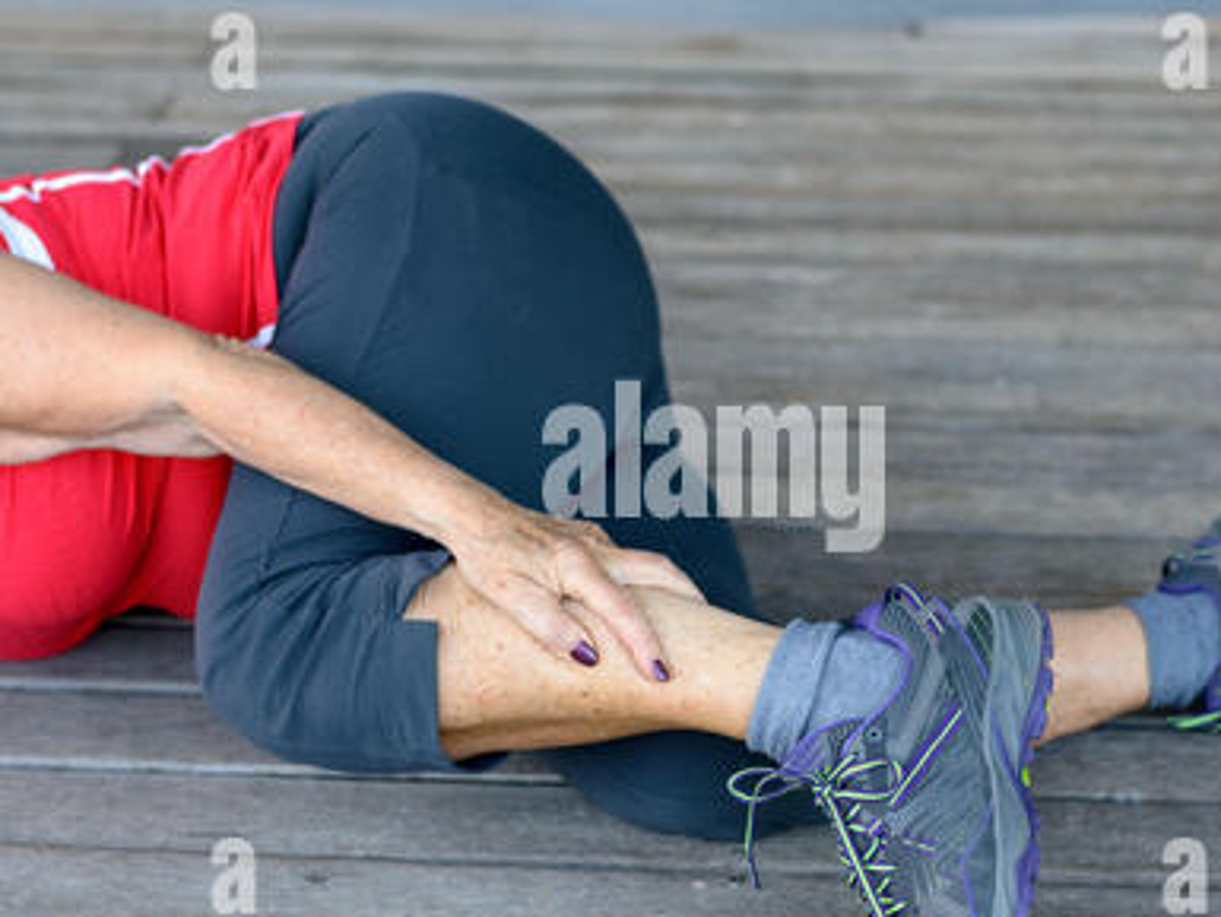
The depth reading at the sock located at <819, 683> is 4.8 feet.
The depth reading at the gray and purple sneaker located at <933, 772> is 4.8 feet.
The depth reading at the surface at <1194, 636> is 5.4 feet.
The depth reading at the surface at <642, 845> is 5.2 feet.
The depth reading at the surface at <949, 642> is 4.9 feet.
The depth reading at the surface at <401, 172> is 5.3 feet.
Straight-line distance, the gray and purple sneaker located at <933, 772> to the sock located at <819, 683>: 0.3 feet.
